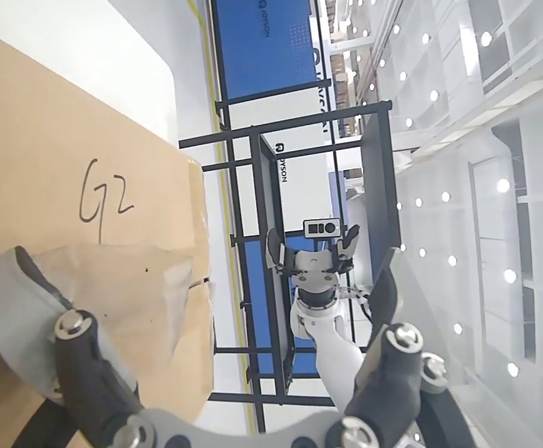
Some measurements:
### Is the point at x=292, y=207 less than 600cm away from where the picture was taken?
yes

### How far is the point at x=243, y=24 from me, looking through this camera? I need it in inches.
Roughly 122.6in from the viewpoint.

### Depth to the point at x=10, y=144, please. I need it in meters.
Estimated at 0.101m.

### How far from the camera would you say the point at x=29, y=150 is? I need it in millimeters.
It's roughly 109mm from the lens.

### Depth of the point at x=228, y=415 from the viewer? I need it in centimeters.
I'd say 253.5cm.

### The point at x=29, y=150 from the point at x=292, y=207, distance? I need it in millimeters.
Best guess: 2990mm.

